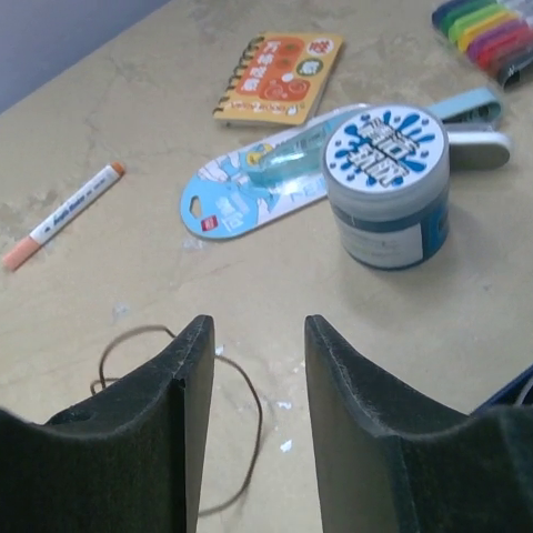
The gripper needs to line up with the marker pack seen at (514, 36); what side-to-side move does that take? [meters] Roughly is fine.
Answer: Should be 0.18 meters to the right.
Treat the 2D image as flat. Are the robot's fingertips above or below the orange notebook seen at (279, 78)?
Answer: In the 2D image, the robot's fingertips are below the orange notebook seen at (279, 78).
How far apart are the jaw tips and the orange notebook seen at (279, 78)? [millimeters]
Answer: 296 millimeters from the fingertips.
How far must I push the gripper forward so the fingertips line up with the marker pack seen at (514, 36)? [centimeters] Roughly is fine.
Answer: 25 centimeters along the approach axis.
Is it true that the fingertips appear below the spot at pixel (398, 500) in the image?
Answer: No.
